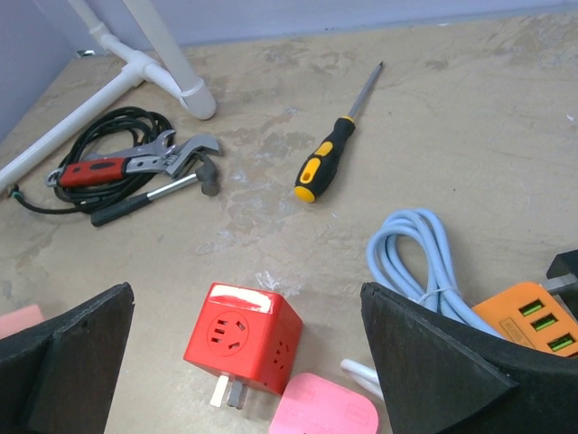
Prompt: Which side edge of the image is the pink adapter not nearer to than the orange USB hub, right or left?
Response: right

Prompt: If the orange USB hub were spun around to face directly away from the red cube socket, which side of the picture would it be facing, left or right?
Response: right

